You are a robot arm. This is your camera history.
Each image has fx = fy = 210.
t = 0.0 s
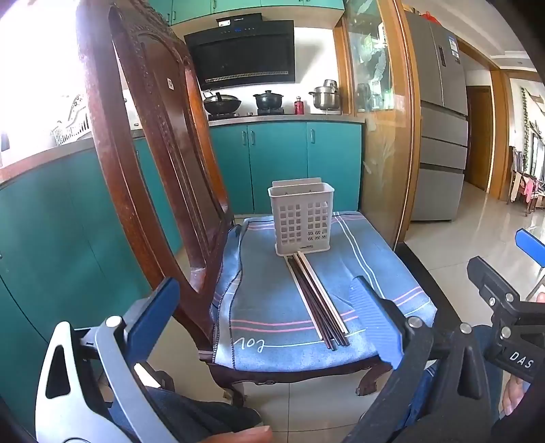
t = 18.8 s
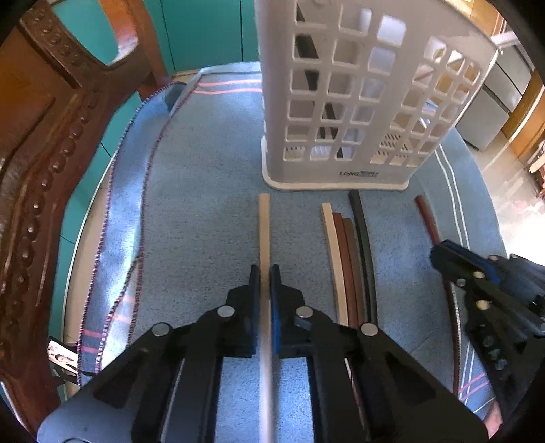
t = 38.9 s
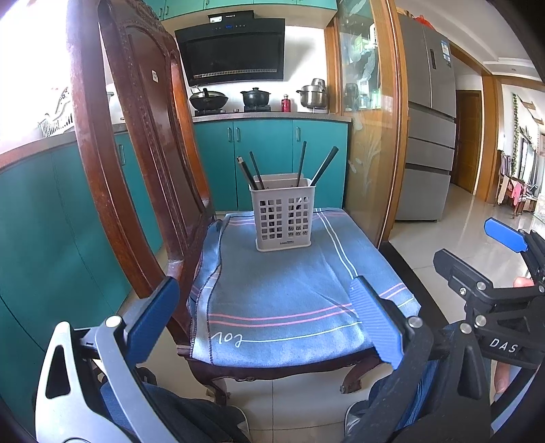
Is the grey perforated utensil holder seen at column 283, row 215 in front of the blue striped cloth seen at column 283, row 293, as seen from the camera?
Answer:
no
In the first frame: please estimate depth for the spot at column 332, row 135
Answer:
136.2 cm
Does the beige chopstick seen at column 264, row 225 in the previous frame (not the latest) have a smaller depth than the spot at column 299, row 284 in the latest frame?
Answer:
yes
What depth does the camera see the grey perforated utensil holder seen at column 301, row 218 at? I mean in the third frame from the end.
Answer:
46.0 cm
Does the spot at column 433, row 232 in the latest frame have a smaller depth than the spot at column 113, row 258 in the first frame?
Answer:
no
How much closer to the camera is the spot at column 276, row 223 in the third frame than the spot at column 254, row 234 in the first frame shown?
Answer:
10.3 cm
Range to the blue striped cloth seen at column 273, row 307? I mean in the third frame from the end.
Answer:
35.2 cm
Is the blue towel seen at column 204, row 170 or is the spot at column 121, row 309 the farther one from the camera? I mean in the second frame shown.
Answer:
the blue towel seen at column 204, row 170
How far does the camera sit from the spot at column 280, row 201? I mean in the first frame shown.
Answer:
44.1 cm
